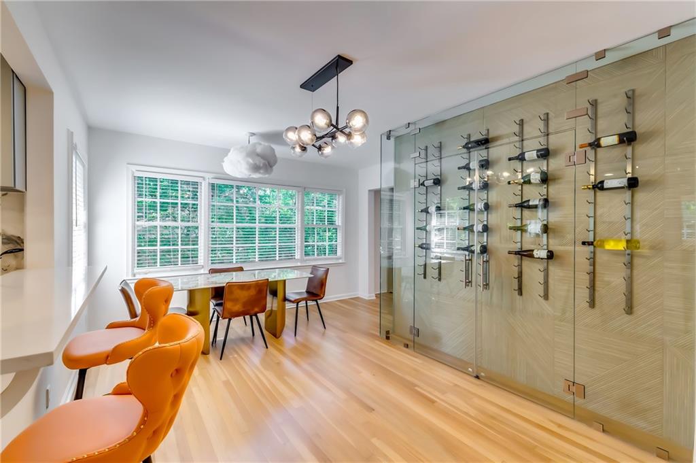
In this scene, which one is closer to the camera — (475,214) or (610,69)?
(610,69)

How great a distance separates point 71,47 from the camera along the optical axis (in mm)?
2098

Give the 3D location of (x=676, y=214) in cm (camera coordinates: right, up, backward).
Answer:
(201, 10, -189)

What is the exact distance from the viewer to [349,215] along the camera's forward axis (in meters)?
6.21

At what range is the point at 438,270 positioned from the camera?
10.9 feet

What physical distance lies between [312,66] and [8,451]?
2.47 meters

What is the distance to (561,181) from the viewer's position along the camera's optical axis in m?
2.41

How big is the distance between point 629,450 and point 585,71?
2.55 meters

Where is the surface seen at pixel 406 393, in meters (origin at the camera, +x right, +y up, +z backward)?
(0.49, -1.34, -2.56)

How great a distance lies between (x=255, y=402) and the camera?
2.40 metres

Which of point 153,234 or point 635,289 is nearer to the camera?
point 635,289

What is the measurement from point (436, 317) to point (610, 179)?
1.95m

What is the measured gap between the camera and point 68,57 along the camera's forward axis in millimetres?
2215

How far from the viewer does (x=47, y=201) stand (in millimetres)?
1963

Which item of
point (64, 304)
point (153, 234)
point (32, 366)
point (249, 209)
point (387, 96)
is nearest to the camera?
point (32, 366)

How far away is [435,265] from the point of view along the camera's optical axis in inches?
132

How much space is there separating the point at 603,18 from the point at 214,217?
4.67m

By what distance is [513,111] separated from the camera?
8.82 feet

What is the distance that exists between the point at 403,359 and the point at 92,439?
9.08 ft

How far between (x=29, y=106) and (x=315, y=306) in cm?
434

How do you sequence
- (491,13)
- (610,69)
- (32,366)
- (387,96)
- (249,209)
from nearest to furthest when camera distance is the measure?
(32,366)
(491,13)
(610,69)
(387,96)
(249,209)

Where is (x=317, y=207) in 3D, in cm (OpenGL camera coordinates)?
(-58, 46, -584)

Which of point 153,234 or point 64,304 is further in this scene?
point 153,234
